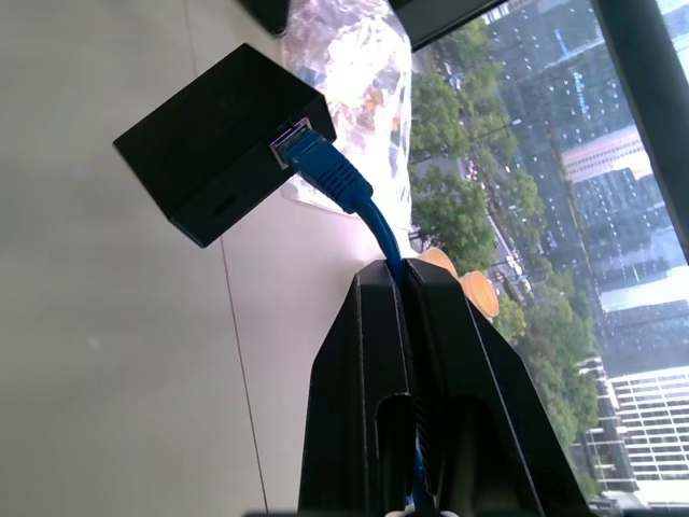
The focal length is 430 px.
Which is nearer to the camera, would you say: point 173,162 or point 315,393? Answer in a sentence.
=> Of point 173,162 and point 315,393, the one in front from the camera's view is point 315,393.
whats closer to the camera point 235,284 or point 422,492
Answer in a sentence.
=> Between point 235,284 and point 422,492, the one more in the foreground is point 422,492.
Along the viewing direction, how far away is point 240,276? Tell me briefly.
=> Point 240,276 sits 304 millimetres from the camera.
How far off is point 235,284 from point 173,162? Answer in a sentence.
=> The actual distance between point 173,162 and point 235,284 is close to 184 millimetres.
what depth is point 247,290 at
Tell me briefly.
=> The camera depth at point 247,290 is 305 millimetres.
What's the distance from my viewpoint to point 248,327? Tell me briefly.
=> Point 248,327 appears at a camera distance of 295 millimetres.
